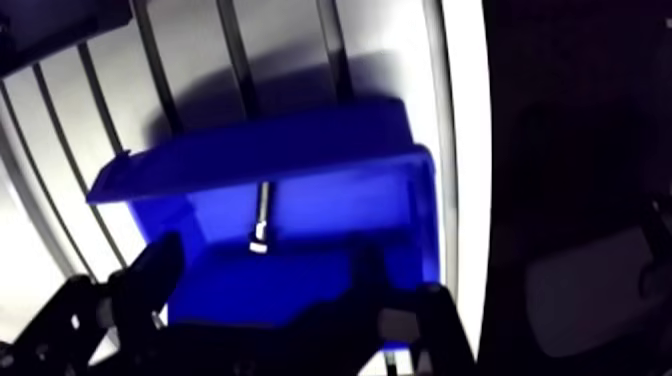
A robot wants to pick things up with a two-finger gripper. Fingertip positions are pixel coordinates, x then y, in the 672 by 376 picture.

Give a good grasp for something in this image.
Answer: [[247, 187], [251, 115]]

